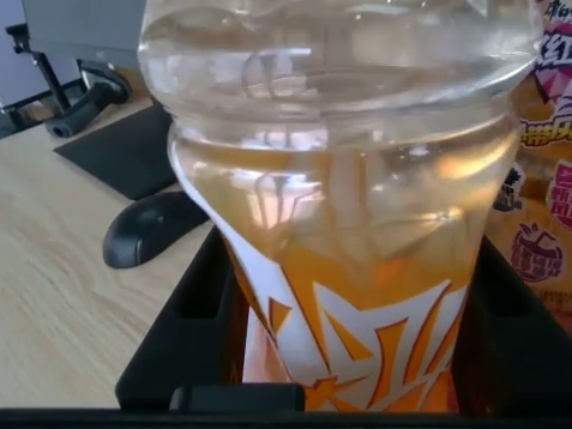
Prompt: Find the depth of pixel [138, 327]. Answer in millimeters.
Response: 257 millimeters

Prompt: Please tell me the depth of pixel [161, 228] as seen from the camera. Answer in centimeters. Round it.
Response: 31 centimeters

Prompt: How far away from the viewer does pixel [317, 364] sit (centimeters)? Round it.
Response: 8 centimeters

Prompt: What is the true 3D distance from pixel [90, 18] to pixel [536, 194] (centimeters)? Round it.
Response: 47 centimeters

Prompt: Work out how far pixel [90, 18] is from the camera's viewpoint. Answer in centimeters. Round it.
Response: 42 centimeters

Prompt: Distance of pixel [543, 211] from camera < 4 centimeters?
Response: No

